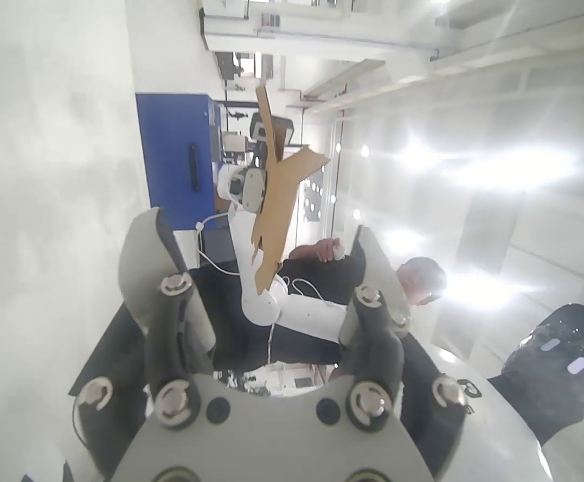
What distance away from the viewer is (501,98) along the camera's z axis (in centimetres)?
394.9

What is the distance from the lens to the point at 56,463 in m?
0.263

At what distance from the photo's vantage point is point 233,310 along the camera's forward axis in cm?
88.6

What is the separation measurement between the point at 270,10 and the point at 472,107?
416.0cm

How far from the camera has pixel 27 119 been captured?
23.8 cm

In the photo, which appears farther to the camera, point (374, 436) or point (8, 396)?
point (8, 396)

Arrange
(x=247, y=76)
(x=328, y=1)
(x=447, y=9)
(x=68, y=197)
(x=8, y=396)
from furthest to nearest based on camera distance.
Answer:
(x=247, y=76), (x=328, y=1), (x=447, y=9), (x=68, y=197), (x=8, y=396)

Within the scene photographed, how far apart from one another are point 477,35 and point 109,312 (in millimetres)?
6065

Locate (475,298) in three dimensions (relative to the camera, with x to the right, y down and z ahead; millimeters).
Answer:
(3405, 1061, 4924)

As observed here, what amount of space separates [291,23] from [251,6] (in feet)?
2.874

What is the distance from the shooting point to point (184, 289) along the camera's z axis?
88mm

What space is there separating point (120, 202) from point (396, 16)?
6219 mm

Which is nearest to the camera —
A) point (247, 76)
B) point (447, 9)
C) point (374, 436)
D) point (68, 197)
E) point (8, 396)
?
point (374, 436)

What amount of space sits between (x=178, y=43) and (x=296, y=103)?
4129 millimetres

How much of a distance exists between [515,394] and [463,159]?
515.5 cm

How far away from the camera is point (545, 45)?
320.5 cm

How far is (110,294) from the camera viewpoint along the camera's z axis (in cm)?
42.2

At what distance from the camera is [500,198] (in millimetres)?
4278

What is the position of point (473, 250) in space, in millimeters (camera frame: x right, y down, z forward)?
(3312, 174, 4837)

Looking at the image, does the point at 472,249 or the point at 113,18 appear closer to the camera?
the point at 113,18

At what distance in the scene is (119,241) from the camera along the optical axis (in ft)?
1.506

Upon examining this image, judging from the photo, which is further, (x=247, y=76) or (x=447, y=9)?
(x=247, y=76)

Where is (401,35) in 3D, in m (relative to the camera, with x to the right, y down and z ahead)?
(2.138, -3.977, 4.829)
